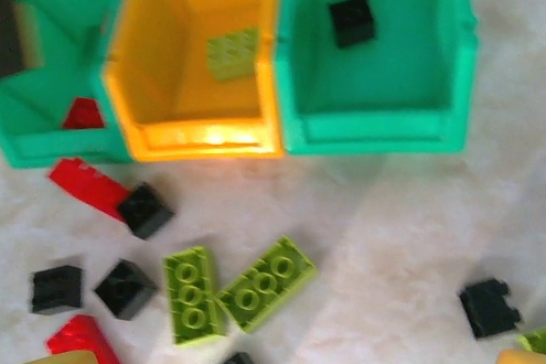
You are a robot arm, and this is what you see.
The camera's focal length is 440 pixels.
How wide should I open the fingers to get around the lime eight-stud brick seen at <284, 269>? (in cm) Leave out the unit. 3.3
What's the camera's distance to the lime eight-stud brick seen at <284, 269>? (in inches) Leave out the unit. 11.6
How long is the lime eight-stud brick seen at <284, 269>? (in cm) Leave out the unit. 6.4
